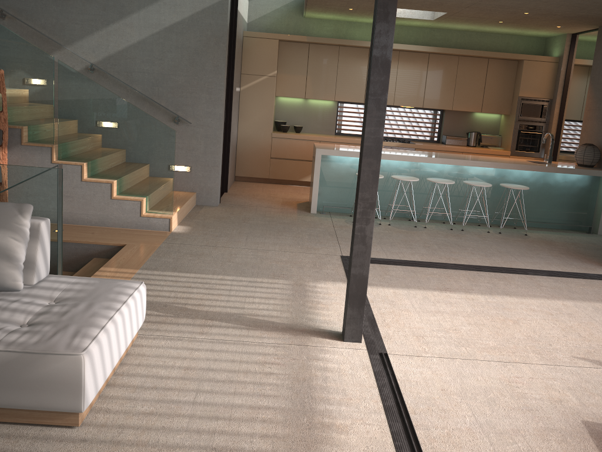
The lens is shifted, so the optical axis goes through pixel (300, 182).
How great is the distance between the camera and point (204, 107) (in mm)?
6917

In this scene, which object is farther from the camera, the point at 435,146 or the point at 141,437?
the point at 435,146

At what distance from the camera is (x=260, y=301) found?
4.06 meters

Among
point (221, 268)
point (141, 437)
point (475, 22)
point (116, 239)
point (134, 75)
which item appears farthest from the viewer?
point (475, 22)

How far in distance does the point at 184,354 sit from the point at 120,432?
30.2 inches

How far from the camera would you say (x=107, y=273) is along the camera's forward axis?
438 centimetres

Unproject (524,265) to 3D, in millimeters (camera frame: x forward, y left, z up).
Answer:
(5543, -2381, -889)

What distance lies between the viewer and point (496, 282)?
499 centimetres

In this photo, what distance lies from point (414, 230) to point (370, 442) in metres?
4.39

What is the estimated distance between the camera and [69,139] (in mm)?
5644

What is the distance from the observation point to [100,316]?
8.80ft

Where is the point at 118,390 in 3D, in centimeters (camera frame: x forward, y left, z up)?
(275, 97, -110)

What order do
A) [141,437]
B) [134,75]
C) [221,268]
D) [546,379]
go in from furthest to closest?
[134,75] > [221,268] > [546,379] > [141,437]

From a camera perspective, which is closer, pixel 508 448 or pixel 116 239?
pixel 508 448

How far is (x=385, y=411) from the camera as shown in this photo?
2746 millimetres

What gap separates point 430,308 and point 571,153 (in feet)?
23.0

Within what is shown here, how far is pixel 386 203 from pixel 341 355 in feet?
13.8

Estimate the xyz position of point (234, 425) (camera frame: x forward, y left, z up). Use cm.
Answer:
(254, 32, -119)

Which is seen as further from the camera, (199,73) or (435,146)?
(435,146)

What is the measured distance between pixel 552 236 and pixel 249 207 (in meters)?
4.12

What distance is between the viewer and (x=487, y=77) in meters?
9.14

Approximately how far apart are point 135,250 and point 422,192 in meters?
4.06

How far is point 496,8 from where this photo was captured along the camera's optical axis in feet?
23.0
